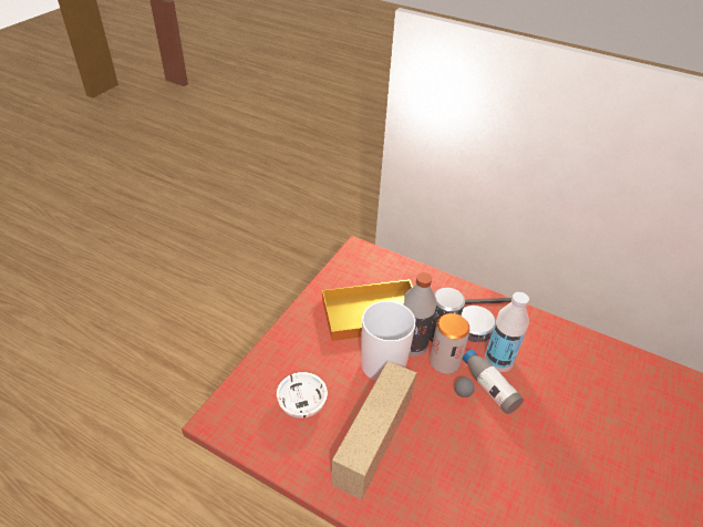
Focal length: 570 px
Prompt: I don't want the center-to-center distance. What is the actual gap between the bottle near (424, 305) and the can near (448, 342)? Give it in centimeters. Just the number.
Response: 1.3

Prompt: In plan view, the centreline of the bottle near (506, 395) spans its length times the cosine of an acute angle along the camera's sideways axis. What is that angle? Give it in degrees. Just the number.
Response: 59

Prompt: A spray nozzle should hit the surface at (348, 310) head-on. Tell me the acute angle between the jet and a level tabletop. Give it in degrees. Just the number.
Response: 90

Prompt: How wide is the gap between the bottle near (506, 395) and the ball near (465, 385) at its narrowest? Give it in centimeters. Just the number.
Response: 1.4

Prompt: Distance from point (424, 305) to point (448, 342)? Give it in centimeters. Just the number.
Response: 8.8

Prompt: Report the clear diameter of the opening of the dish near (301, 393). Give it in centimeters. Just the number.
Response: 8.9

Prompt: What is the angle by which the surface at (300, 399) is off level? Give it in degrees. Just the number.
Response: 0

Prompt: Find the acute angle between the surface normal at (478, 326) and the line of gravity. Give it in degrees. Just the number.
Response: 1

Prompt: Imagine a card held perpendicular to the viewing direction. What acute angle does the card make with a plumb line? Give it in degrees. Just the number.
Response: 43

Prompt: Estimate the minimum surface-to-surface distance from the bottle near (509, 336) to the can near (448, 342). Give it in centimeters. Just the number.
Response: 5.4

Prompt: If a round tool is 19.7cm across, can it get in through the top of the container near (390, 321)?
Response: no

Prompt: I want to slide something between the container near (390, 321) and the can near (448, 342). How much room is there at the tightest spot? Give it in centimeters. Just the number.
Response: 4.7

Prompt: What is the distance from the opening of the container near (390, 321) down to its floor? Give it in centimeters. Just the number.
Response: 13.4

